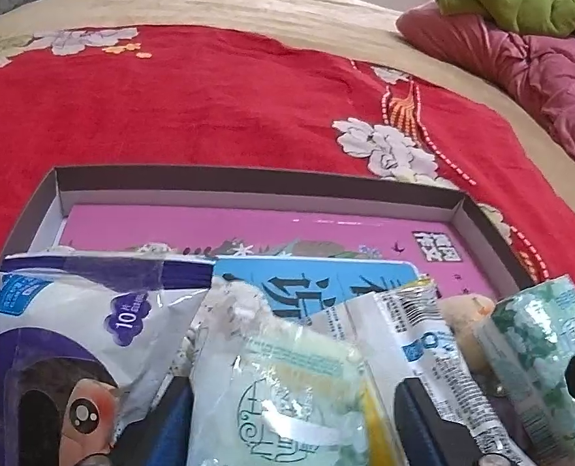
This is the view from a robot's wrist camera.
Let me know the depth of the purple-white tissue bag at (71, 328).
Approx. 3.6 inches.

Work out how far the red flowered blanket at (175, 108) is from the camera's viewpoint.
Approx. 13.8 inches.

Work out how far the pale green tissue pack at (275, 433) is from the camera's viewpoint.
Approx. 3.7 inches.

From the viewpoint of this shot, is the shallow cardboard box at (255, 176) under 5 inches away? (yes/no)
No.

distance camera the white packet at (430, 348)
Approx. 5.6 inches.

Which is closer to where the photo was taken from, the pink book at (241, 224) or point (216, 145)?
The pink book at (241, 224).

How far away does point (348, 188) sit from the point where this was shot?
Approx. 11.0 inches.

For the green blanket at (555, 4) and point (435, 459), which is farther from the camera?
The green blanket at (555, 4).

